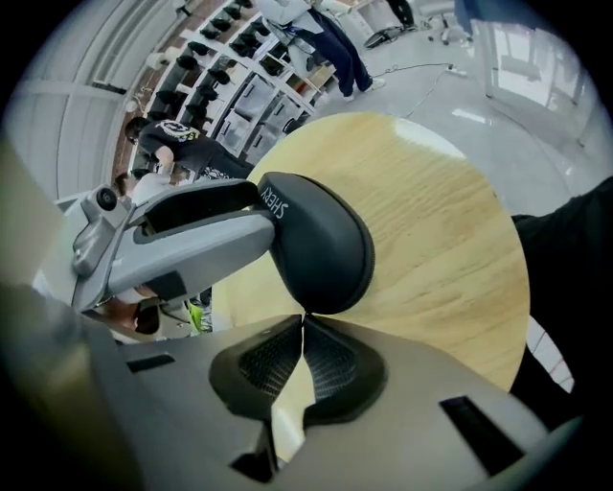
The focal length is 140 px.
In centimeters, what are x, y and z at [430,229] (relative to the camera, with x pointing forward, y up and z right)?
(7.9, 1.0, 8.5)

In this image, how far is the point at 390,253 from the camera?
97 mm

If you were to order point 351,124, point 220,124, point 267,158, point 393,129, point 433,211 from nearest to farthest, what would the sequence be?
point 433,211
point 393,129
point 351,124
point 267,158
point 220,124

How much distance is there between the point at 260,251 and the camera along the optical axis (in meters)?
0.086

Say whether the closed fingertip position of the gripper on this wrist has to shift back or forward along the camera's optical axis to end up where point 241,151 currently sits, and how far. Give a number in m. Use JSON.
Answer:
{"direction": "forward", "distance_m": 1.523}

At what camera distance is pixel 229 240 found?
0.231ft

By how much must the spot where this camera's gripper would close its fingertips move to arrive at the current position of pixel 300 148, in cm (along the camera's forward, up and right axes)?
(10.3, 20.9, 0.0)

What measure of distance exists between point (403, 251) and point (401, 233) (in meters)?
0.013

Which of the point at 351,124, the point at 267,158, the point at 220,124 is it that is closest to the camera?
the point at 351,124

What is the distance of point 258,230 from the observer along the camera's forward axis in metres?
0.078

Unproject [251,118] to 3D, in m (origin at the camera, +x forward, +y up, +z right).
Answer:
(1.430, 1.595, -0.674)

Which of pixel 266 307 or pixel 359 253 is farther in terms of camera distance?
pixel 266 307

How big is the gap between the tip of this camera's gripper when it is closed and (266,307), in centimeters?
9.7

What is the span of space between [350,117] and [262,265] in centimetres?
23.8

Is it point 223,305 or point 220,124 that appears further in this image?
point 220,124

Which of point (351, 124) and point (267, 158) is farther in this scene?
point (267, 158)

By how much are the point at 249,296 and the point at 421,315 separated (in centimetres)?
23.1

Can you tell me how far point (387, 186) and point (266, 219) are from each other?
9.9 cm

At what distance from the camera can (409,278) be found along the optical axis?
0.084 meters

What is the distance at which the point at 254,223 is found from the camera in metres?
0.078

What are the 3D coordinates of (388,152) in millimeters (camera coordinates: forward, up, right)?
(108, 83, 76)

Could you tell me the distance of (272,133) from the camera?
1.678 m

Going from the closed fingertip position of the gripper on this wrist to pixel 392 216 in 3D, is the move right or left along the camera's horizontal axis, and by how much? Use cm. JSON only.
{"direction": "right", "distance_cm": 7.4}

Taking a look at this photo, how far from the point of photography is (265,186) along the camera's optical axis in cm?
11.9

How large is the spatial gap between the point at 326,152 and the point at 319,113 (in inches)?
81.31

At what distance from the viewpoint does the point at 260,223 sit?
0.262 feet

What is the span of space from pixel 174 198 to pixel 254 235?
0.086m
